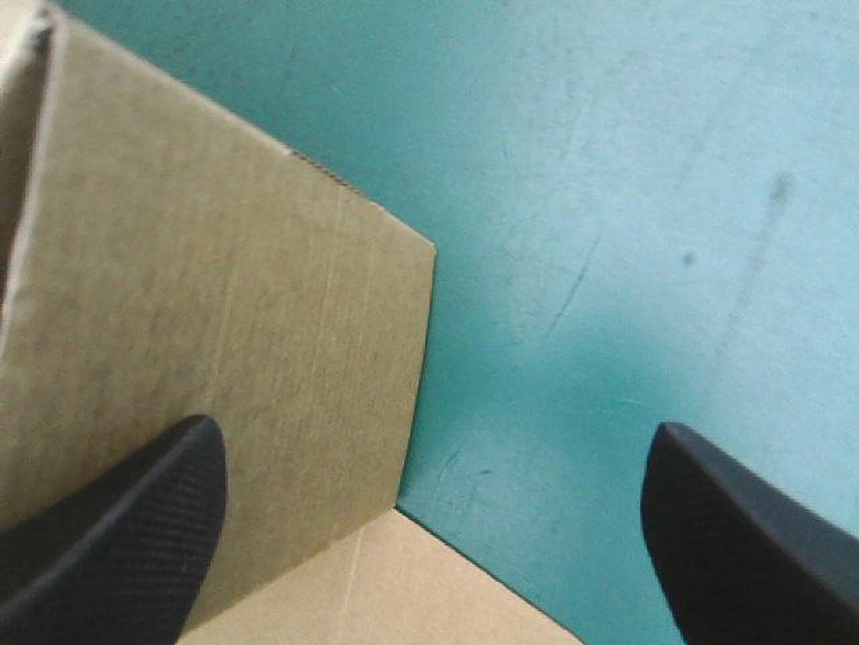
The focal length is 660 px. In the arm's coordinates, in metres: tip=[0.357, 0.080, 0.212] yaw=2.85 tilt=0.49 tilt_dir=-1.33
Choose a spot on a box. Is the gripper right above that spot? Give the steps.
Box: pixel (192, 269)
Spot straight below the gripper: (519, 398)
Offset right in the image ≈ -0.041 m
Offset up in the image ≈ 0.035 m
Image right, in the arm's axes = (cos(yaw), sin(yaw)) = (cos(2.85), sin(2.85)) = (-0.958, 0.287)
Image up, in the arm's axes = (-sin(yaw), cos(yaw)) = (-0.287, -0.958)
Move = offset right · image right + offset up · image up = -0.041 · (-0.958, 0.287) + 0.035 · (-0.287, -0.958) = (0.029, -0.045) m
New position = tip + move = (0.357, 0.080) + (0.029, -0.045) = (0.386, 0.035) m
Distance to move = √(0.029² + (-0.045)²) = 0.054 m
Lined up (within 0.02 m)? 0.054 ≥ 0.02, so no
